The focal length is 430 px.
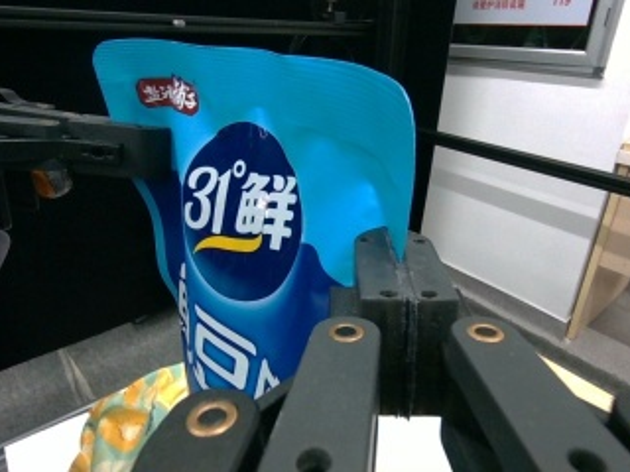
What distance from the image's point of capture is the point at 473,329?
0.227ft

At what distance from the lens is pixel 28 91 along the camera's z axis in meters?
1.076

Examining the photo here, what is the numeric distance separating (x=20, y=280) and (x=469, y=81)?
157.5 centimetres

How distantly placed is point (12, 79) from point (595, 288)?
71.92 inches

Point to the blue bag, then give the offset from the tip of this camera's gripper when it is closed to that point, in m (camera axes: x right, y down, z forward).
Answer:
(260,197), offset (-0.039, -0.021, 0.056)

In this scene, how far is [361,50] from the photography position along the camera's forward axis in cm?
146.3

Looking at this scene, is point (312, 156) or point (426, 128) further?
point (426, 128)

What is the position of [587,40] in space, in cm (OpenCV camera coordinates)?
(80.0, -57.6, 118.3)

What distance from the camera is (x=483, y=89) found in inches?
59.07

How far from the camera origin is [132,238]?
4.604 ft

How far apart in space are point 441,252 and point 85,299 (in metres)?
1.363

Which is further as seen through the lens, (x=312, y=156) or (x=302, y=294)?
(x=302, y=294)

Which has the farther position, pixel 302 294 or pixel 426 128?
pixel 426 128

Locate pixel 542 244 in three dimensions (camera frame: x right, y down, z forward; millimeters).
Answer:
(819, 32, 1473)

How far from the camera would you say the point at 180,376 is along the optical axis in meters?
0.393

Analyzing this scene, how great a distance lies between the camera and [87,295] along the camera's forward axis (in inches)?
54.42

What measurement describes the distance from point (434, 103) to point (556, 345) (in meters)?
0.965

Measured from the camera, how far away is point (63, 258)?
1.300 metres
